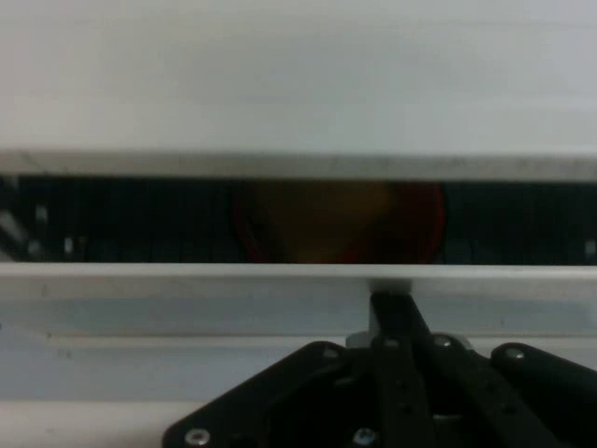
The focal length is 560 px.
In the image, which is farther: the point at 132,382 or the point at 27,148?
the point at 132,382

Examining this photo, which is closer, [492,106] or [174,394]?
[492,106]

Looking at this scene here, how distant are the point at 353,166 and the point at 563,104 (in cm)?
7.4

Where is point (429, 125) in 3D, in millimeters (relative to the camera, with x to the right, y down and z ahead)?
(43, -33, 187)

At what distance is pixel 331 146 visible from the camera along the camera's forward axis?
183mm

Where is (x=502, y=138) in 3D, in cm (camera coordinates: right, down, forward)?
(6.7, -2.8, 18.6)

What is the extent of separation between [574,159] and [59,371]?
395 millimetres

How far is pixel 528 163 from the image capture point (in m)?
0.188

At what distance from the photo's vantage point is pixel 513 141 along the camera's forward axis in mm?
186

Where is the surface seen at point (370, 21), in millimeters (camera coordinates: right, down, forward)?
(26, -73, 204)

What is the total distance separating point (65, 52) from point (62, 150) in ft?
0.126

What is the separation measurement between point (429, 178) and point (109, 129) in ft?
0.351

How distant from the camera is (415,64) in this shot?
0.197 meters

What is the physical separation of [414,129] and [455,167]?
0.062ft

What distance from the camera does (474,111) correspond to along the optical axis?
190mm

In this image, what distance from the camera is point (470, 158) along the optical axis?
0.185 meters

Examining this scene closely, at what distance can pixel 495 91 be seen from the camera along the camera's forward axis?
19.4 cm

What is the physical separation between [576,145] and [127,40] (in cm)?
15.5

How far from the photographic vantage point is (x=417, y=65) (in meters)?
0.197

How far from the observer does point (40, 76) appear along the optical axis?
0.190 m
